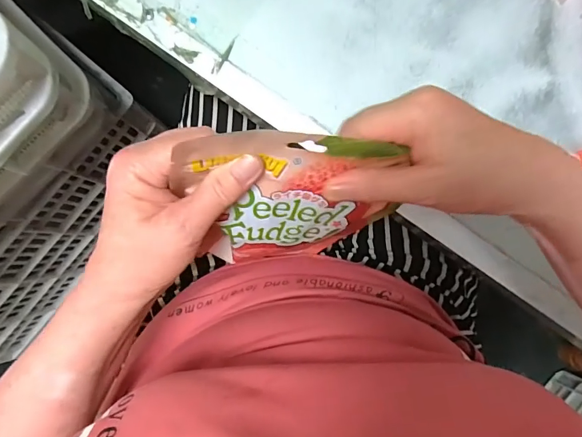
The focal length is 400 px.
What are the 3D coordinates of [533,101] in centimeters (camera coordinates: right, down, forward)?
(22.8, -11.0, 38.1)

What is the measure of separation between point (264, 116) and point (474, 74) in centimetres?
20.3

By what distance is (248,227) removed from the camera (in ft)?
0.91

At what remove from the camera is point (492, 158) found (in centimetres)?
21.6

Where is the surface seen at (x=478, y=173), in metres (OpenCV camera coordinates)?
(0.101, -0.024, 0.217)

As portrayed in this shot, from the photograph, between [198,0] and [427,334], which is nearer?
[427,334]

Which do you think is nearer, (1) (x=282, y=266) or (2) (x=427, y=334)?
(2) (x=427, y=334)

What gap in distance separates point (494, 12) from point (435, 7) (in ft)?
0.19

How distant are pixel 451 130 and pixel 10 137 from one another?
0.41 meters

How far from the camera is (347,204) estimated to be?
270 mm

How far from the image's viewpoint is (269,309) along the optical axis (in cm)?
32.5

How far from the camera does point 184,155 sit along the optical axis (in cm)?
21.6

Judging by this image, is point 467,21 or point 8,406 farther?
point 467,21

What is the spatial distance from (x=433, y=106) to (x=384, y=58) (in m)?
0.18

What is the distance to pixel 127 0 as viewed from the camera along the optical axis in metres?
0.38

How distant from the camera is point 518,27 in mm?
384

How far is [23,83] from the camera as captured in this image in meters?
0.39

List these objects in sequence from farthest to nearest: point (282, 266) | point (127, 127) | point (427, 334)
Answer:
1. point (127, 127)
2. point (282, 266)
3. point (427, 334)

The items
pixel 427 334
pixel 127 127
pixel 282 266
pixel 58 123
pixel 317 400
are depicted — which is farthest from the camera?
pixel 127 127

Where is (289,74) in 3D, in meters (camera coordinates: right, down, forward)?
(-0.001, -0.135, 0.380)

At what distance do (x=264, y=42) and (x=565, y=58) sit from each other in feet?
0.94

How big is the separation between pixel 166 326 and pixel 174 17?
11.19 inches

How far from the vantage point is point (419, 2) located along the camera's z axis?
1.252 ft
